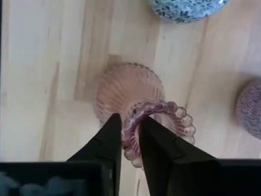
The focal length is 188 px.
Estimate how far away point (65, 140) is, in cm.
18.2
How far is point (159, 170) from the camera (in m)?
0.070
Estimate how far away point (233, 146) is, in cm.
19.2
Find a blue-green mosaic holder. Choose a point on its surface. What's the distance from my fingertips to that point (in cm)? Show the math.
Where the fingertips would meet: pixel (133, 124), depth ≈ 10.9 cm
Blue-green mosaic holder: pixel (189, 1), depth ≈ 13.9 cm
Forward = object depth − fingertip depth = 13.9 − 10.9 = 3.0 cm
Right of the fingertips ≈ 4.4 cm
Down from the fingertips ≈ -8.6 cm
Straight-line distance = √(forward² + right² + down²) = √(3.0² + 4.4² + (-8.6)²) = 10.1 cm
